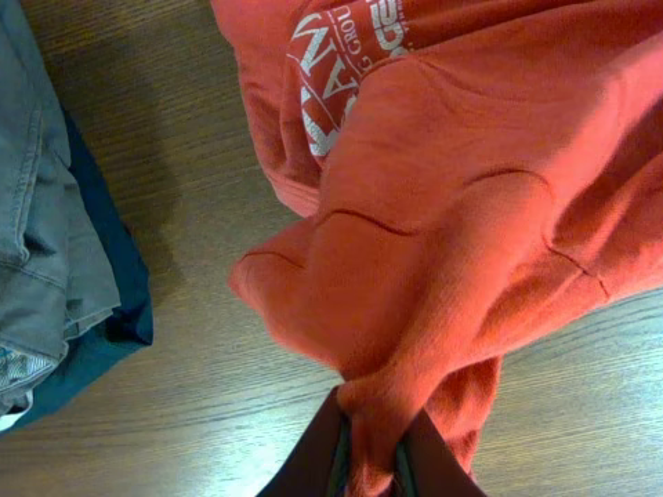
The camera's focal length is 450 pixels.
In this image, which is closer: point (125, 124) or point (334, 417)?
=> point (334, 417)
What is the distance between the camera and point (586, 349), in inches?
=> ~11.0 inches
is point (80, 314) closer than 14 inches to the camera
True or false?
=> true
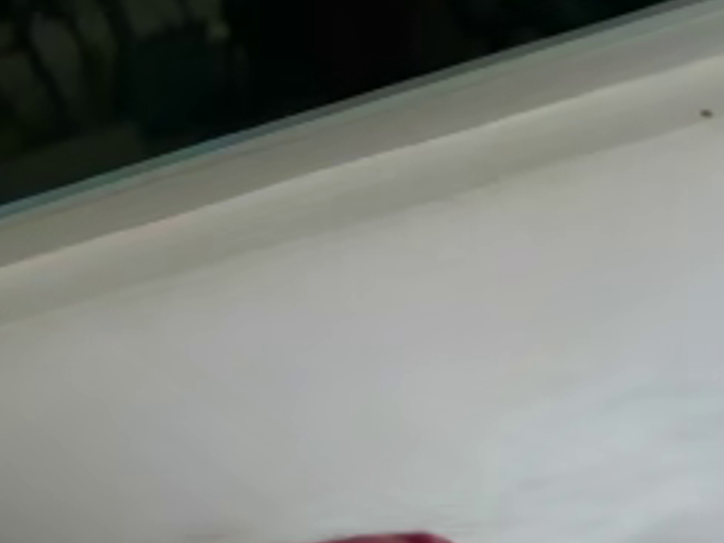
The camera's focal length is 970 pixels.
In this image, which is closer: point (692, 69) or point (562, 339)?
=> point (692, 69)
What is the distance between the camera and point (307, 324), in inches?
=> ~18.2 inches
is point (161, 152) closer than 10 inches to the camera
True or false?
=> false
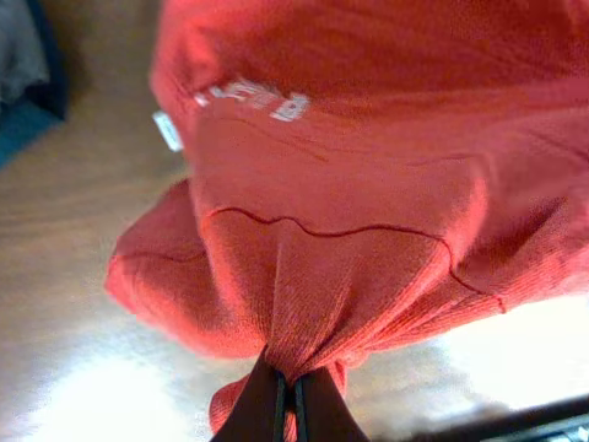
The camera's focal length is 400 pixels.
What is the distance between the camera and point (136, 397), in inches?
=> ~15.9 inches
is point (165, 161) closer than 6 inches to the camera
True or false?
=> false
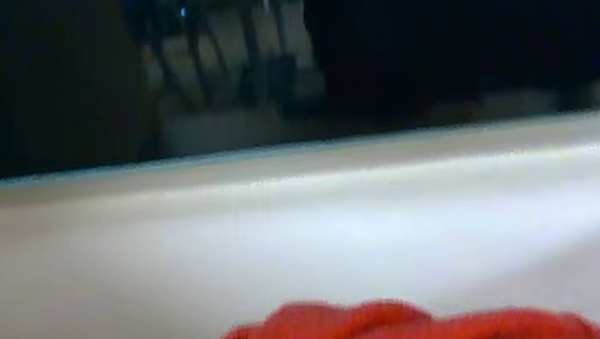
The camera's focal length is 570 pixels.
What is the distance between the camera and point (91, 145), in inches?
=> ~21.7 inches
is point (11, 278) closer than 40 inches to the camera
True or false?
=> true
